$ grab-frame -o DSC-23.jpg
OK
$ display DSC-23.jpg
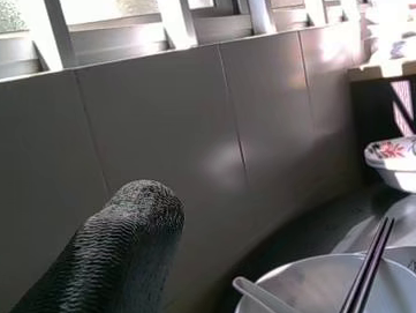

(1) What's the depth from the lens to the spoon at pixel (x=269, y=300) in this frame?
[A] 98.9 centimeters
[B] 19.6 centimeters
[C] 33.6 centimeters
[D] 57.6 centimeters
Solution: [C]
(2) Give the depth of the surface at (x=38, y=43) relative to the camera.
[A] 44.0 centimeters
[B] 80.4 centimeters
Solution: [A]
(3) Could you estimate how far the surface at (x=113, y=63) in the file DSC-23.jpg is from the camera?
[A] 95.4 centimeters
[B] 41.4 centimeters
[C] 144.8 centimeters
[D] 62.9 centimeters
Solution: [B]
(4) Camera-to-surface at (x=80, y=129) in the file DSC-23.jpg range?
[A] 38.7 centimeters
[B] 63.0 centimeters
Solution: [A]
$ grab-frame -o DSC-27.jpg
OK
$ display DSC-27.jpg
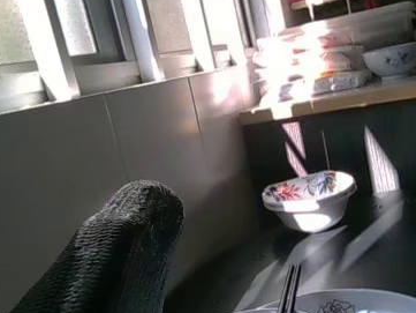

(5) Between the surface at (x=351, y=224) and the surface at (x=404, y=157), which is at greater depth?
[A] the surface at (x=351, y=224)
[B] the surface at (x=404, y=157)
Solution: [B]
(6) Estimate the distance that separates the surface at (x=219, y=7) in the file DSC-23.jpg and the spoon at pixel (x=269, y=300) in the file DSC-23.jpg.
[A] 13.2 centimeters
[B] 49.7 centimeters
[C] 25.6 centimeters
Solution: [B]
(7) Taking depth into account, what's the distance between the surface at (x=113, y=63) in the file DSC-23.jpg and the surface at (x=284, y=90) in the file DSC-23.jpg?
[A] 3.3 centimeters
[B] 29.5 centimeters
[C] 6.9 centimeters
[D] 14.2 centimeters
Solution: [B]
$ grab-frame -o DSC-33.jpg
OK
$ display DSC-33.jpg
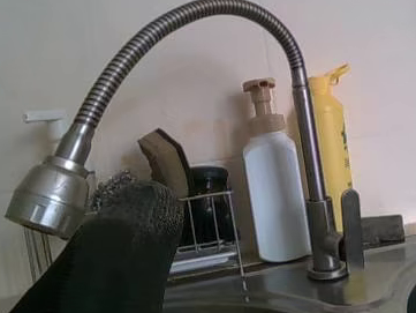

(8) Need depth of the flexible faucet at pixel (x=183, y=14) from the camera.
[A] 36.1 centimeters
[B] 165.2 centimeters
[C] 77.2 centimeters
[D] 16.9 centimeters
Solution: [A]
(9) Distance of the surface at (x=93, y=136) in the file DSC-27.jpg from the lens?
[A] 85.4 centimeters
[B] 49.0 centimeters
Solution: [B]
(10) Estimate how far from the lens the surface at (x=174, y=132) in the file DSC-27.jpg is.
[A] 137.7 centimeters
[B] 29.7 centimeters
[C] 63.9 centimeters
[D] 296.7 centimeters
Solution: [C]
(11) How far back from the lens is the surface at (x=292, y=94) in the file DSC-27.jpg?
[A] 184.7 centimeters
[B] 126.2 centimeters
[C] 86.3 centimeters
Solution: [C]
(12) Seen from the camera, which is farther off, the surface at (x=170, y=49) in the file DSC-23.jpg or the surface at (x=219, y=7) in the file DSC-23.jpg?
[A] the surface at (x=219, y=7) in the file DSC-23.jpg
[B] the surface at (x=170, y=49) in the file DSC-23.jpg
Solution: [A]
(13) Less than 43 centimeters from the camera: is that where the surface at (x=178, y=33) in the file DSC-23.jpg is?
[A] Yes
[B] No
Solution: [B]
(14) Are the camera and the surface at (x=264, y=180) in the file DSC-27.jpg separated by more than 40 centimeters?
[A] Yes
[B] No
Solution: [A]
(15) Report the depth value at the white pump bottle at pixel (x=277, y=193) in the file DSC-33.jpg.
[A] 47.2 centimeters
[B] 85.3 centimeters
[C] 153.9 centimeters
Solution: [A]
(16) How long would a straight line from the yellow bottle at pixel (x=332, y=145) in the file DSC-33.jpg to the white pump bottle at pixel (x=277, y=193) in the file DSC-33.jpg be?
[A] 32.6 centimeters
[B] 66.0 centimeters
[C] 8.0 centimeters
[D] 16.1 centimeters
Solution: [C]
